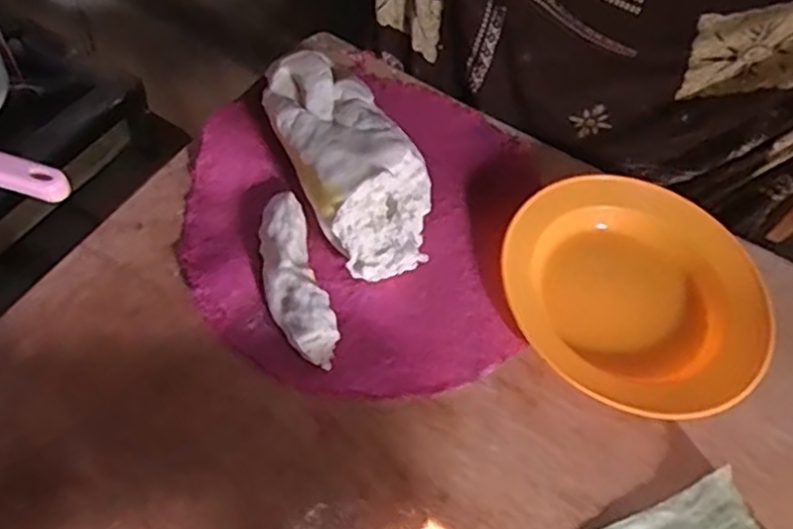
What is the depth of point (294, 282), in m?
0.55
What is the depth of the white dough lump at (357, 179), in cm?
61.9
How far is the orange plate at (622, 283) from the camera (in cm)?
59.2
